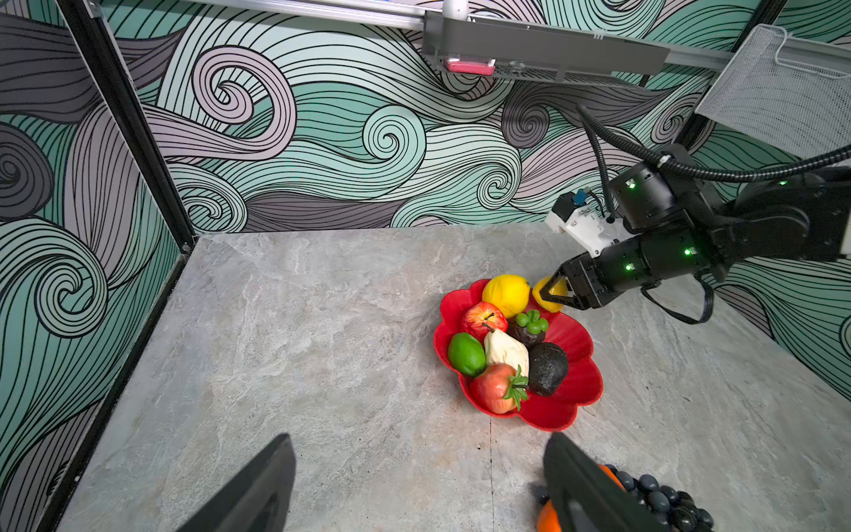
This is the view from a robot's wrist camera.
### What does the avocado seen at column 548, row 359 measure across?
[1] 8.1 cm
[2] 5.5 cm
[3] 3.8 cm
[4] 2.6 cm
[2]

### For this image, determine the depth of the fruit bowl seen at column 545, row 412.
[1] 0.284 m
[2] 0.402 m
[2]

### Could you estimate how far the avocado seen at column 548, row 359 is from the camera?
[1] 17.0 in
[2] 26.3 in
[1]

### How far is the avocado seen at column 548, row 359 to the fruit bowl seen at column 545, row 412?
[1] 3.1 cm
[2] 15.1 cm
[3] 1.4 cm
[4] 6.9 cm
[4]

